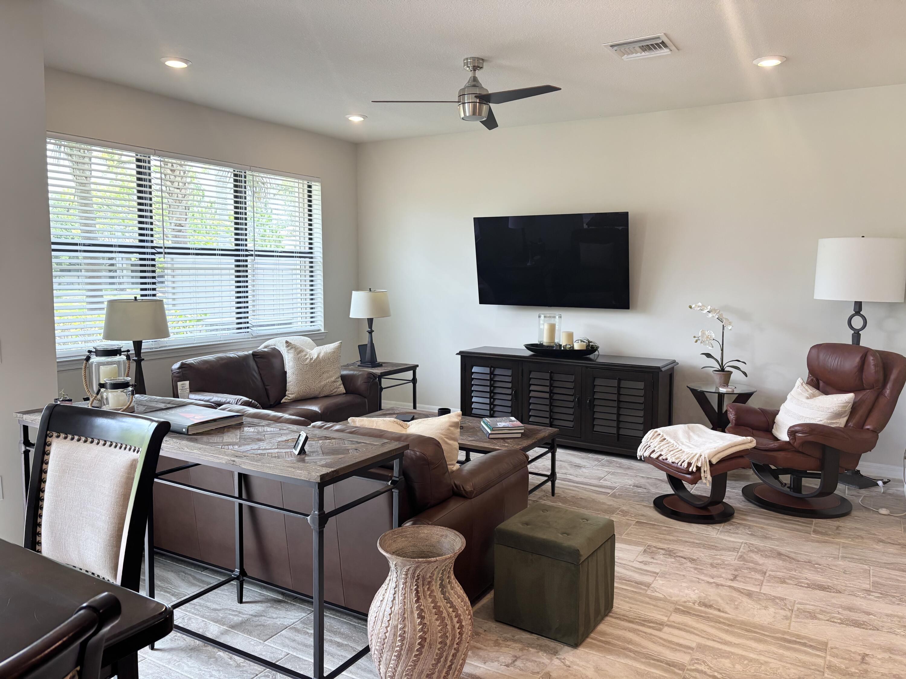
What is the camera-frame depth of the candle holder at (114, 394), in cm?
310.1
